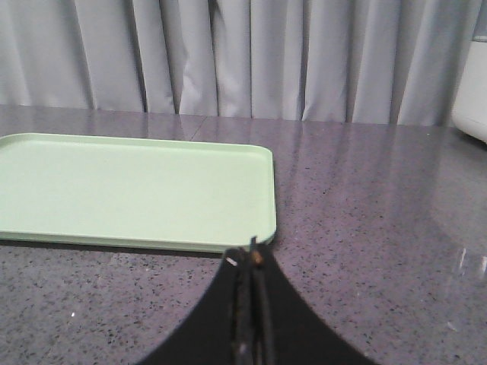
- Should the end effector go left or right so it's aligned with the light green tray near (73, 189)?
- Left, that's it.
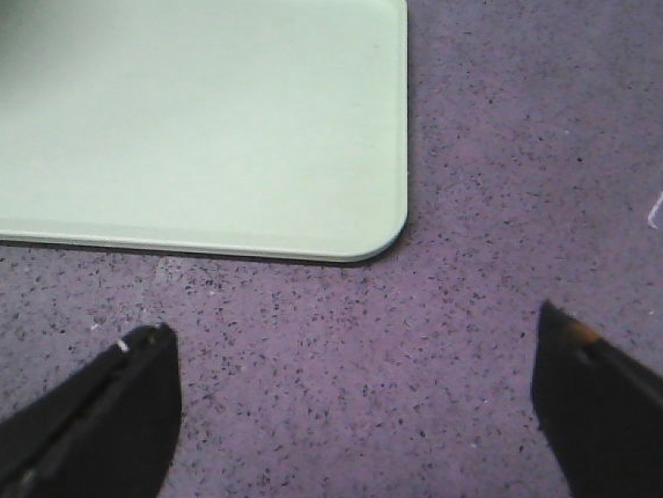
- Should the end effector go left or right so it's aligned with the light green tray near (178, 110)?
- Left, that's it.
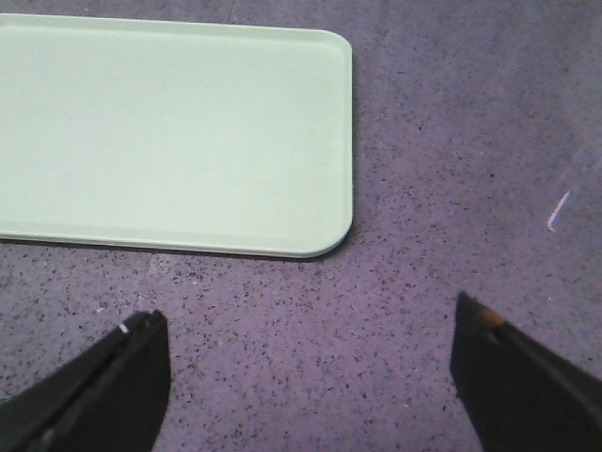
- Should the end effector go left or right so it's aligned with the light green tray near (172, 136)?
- Left, that's it.
